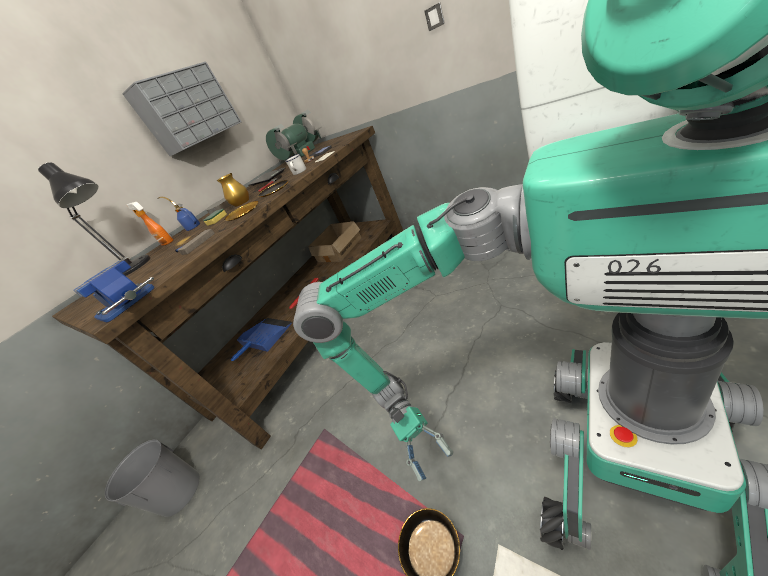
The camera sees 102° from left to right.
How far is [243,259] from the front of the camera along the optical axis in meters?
1.374

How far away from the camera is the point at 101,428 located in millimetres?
1432

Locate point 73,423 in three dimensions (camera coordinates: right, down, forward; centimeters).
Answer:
(-136.0, 59.4, 135.5)

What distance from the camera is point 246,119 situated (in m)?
1.954

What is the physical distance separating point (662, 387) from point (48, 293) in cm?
202.9

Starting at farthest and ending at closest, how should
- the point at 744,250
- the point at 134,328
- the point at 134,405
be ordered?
the point at 134,405 → the point at 134,328 → the point at 744,250

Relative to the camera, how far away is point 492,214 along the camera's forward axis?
50.0cm

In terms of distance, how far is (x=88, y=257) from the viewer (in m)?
1.375

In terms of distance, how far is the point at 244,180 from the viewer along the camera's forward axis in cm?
195.8

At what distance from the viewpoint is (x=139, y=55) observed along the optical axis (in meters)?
1.498

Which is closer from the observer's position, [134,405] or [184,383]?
[184,383]

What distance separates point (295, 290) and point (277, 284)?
0.749 feet

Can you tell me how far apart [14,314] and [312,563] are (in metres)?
1.466

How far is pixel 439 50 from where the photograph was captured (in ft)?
5.303

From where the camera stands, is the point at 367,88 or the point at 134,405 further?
the point at 367,88

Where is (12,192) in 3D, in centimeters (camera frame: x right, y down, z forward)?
(-143.2, -36.8, 119.2)

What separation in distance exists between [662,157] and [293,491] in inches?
58.81

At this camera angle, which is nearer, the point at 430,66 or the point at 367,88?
the point at 430,66

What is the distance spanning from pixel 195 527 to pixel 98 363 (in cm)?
84.5

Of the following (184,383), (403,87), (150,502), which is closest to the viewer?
(184,383)

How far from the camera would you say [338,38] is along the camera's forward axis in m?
1.798

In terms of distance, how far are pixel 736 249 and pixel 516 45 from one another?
39.4 centimetres

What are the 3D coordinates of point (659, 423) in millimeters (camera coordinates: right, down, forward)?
(553, 272, 621)
